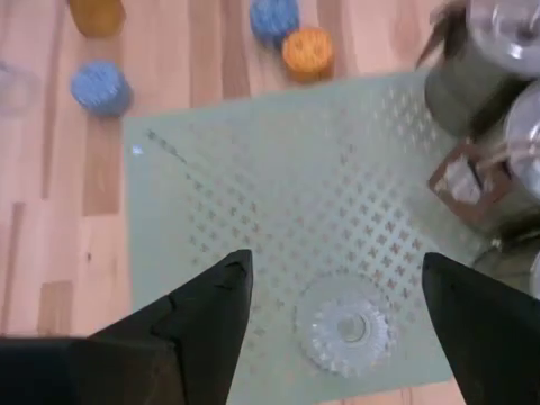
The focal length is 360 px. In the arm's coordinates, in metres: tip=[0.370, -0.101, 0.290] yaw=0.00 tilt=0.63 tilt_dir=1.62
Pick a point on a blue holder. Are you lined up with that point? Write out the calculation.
Blue holder: at (99, 86)
Spot straight below the gripper: (327, 287)
Offset right in the picture ≈ -0.268 m
Offset up in the picture ≈ 0.240 m
Picture right, in the arm's axes = (cos(yaw), sin(yaw)) = (cos(0.00), sin(0.00)) = (1.000, 0.000)
Picture up, in the arm's axes = (-sin(yaw), cos(yaw)) = (0.000, 1.000)
Move = offset right × picture right + offset up × picture up = -0.268 × (1.000, 0.000) + 0.240 × (0.000, 1.000) = (-0.268, 0.240) m
Goal = tip + move = (0.370, -0.101) + (-0.268, 0.240) = (0.102, 0.139) m
Distance to move = √((-0.268)² + 0.240²) = 0.360 m
Lined up (within 0.02 m)? 0.360 ≥ 0.02, so no
